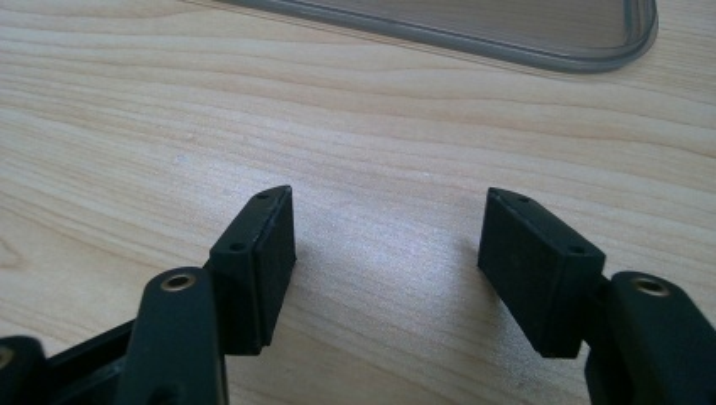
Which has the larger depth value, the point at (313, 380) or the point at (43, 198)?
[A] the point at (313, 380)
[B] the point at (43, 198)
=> [B]
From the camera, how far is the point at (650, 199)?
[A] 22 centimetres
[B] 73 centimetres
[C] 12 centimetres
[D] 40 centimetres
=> [C]
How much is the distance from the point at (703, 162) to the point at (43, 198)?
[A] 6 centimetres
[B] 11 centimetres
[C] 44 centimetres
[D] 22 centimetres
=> [D]
